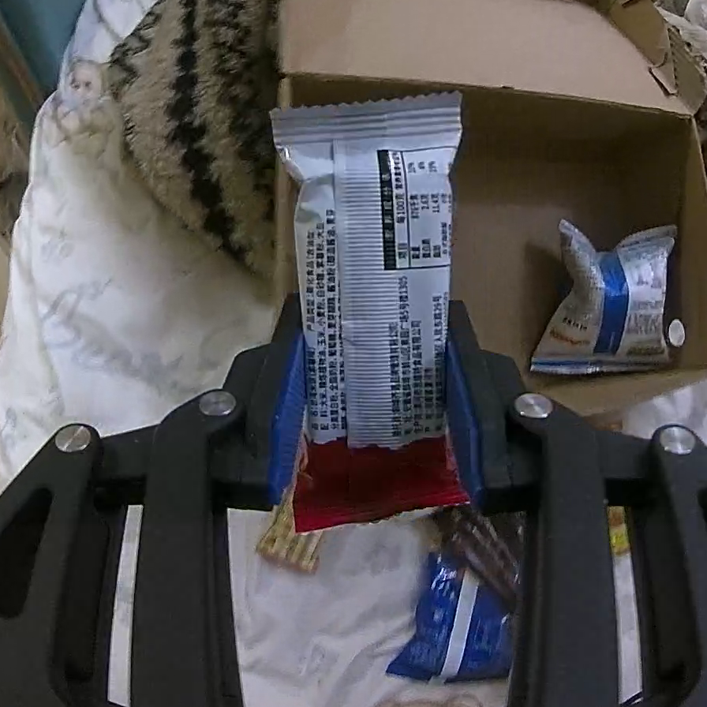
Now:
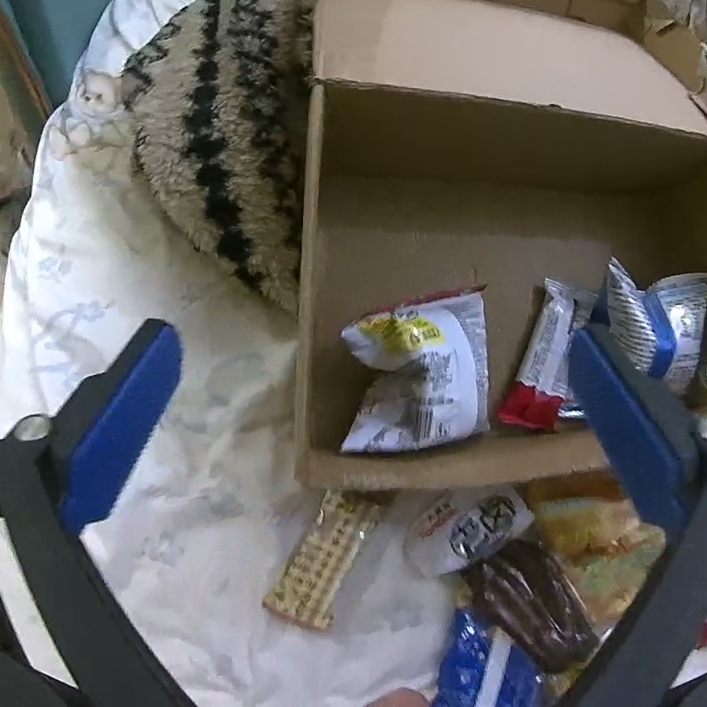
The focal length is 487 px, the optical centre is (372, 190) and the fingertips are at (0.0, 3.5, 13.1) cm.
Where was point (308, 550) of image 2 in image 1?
[295, 498]
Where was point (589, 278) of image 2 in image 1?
[551, 240]
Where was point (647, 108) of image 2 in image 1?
[604, 84]
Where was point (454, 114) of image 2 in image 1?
[414, 98]
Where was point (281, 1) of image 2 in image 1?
out of view
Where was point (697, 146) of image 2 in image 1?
[654, 119]
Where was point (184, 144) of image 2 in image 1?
[169, 131]
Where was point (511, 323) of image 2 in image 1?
[477, 285]
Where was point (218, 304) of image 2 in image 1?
[206, 276]
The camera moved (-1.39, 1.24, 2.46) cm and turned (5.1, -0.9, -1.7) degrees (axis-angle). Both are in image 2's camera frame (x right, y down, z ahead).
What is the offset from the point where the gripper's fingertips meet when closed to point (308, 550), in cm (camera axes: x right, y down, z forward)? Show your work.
In image 1: (295, 498)
Lens distortion: too large to triangulate
Depth by eye ≈ 20.2 cm
Right of the camera ≈ -3.4 cm
Down from the camera ≈ 18.9 cm
Offset = (right, down, depth) - fingertips = (-3.4, 18.9, 20.2) - (0.0, 3.5, 13.1) = (-3.4, 15.4, 7.1) cm
Would closing now pinch that exact spot? no
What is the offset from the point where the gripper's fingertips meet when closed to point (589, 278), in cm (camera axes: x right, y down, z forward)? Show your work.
In image 1: (551, 240)
Lens distortion: too large to triangulate
Depth by eye ≈ 32.2 cm
Right of the camera ≈ 15.6 cm
Down from the camera ≈ 6.3 cm
Offset = (right, down, depth) - fingertips = (15.6, 6.3, 32.2) - (0.0, 3.5, 13.1) = (15.6, 2.8, 19.1) cm
Would closing now pinch that exact spot? no
